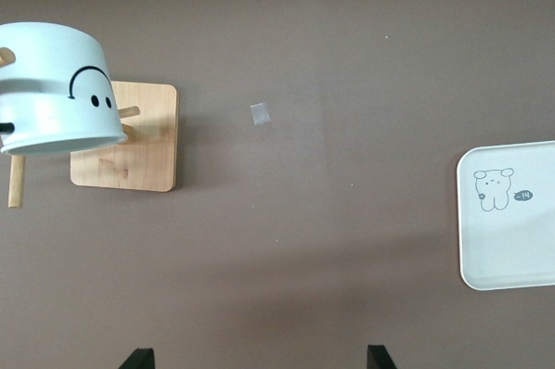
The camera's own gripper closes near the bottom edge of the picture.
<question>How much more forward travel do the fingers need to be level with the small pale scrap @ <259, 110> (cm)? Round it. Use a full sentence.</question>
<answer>Along where the gripper points, the separation between its tips and the small pale scrap @ <259, 110> is 39 cm.</answer>
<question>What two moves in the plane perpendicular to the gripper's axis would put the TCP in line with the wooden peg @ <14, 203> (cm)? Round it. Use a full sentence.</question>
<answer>Move the gripper 23 cm to the left and 6 cm up.</answer>
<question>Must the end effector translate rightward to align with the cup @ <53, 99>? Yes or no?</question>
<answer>no</answer>
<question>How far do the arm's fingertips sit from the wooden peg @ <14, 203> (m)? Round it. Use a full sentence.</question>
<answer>The distance from the fingertips to the wooden peg @ <14, 203> is 0.28 m.</answer>
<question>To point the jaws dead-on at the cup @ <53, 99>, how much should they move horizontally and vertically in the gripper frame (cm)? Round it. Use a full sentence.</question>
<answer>It's 16 cm to the left and 14 cm up in the gripper's frame.</answer>
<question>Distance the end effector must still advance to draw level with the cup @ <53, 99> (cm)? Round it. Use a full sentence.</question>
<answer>Measured along the approach axis, the fingertips are short of the cup @ <53, 99> by 12 cm.</answer>
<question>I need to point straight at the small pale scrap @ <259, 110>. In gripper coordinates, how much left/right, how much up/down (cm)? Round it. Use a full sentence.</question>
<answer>Move the gripper 3 cm to the left and 19 cm up.</answer>
